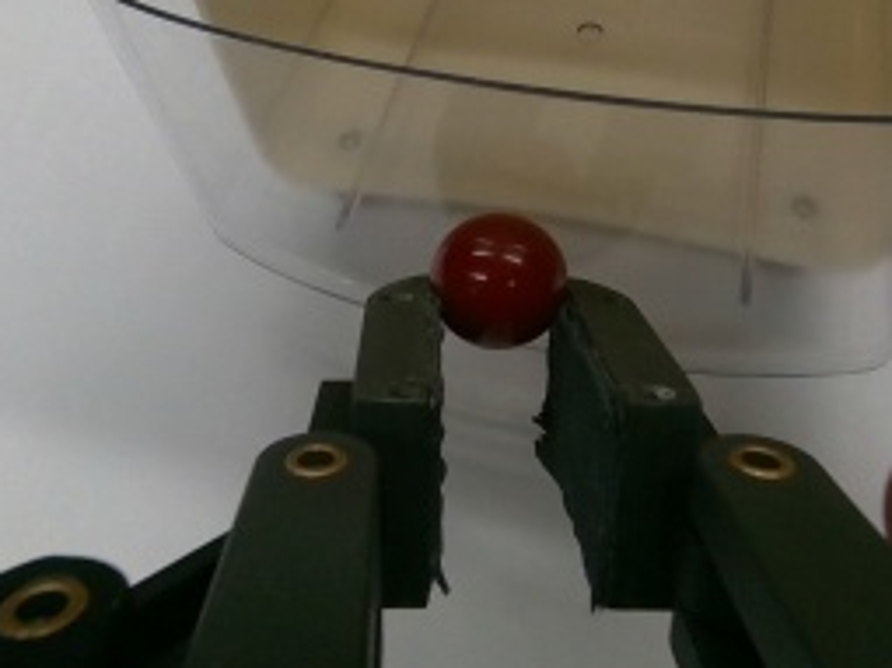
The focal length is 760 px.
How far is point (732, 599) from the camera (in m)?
0.061
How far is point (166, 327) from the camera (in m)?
0.171
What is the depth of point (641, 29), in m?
0.199
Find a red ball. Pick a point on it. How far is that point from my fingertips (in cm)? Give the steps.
Where the fingertips would meet: pixel (492, 337), depth ≈ 11.2 cm
Red ball: pixel (498, 274), depth ≈ 9.7 cm
Forward = object depth − fingertip depth = 9.7 − 11.2 = -1.5 cm
Right of the fingertips ≈ 0.0 cm
Down from the fingertips ≈ -0.9 cm
Straight-line distance = √(forward² + right² + down²) = √((-1.5)² + 0.0² + (-0.9)²) = 1.7 cm
